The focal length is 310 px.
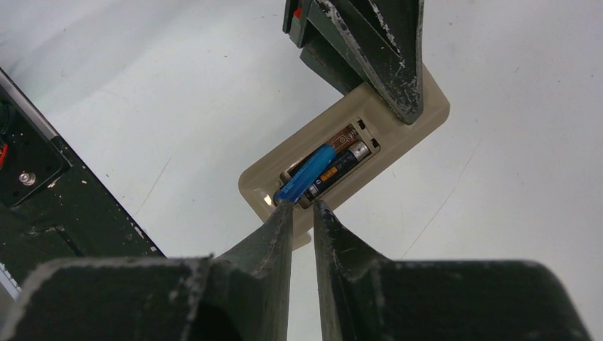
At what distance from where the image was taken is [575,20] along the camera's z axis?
41.8cm

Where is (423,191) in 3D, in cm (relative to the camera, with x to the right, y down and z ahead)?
(13.7, 2.3, 35.1)

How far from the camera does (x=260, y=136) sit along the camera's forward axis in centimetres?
35.7

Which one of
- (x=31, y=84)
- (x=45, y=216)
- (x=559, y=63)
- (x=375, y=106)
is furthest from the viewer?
(x=559, y=63)

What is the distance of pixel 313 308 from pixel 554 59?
443 mm

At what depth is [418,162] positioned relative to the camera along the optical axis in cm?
35.8

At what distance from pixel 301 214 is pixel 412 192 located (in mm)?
225

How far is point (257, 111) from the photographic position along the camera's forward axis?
1.194ft

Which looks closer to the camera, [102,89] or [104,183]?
[104,183]

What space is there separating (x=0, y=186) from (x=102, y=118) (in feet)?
0.397

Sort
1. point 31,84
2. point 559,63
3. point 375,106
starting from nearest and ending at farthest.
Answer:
point 375,106
point 31,84
point 559,63

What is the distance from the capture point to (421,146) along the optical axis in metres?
0.363

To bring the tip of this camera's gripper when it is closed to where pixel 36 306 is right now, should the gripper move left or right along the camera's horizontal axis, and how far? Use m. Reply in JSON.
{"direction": "left", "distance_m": 0.027}

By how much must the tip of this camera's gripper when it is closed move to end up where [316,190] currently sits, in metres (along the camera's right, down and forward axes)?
(0.007, -0.007, 0.014)

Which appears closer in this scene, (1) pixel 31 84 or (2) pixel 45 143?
(2) pixel 45 143

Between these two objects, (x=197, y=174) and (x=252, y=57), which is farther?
(x=252, y=57)

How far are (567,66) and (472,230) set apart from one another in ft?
0.872

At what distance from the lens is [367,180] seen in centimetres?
17.2

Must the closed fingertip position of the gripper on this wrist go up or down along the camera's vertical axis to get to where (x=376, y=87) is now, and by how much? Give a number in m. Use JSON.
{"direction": "up", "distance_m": 0.062}

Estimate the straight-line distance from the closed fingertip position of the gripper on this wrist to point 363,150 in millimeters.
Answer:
47

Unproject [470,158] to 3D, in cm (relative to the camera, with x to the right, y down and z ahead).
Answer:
(19.8, -1.6, 36.3)

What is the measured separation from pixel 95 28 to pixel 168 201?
0.244m

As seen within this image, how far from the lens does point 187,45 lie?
0.380 m

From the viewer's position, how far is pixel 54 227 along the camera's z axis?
0.321 meters

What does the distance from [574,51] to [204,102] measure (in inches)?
19.28

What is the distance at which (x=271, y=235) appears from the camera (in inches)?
3.78

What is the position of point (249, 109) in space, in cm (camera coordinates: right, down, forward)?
(-6.5, -7.5, 36.4)
